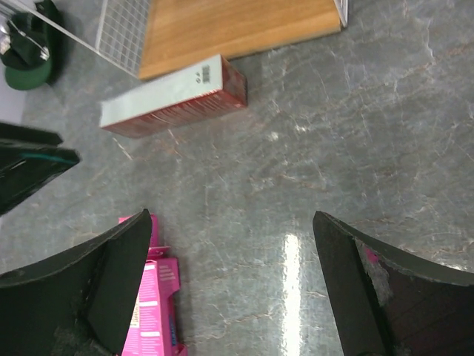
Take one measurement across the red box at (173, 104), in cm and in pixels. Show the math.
Physical span ≈ 6.7 cm
Edge pixels: (163, 76), (181, 125)
Apparent span = √((181 - 163)² + (125 - 76)²) = 52 px
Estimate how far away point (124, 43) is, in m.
0.414
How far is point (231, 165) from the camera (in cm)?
33.5
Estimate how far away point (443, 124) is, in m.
0.236
